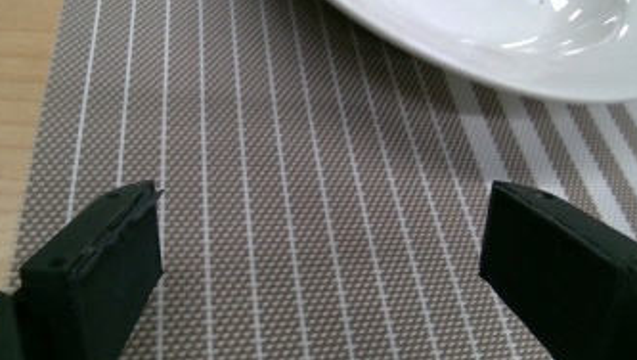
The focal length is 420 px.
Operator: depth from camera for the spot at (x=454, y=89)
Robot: 0.178 m
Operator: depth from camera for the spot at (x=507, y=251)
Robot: 0.088 m
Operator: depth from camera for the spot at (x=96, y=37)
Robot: 0.143 m
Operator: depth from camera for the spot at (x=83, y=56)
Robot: 0.138 m
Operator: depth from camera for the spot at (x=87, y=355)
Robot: 0.061 m
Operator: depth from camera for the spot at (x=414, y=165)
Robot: 0.153 m
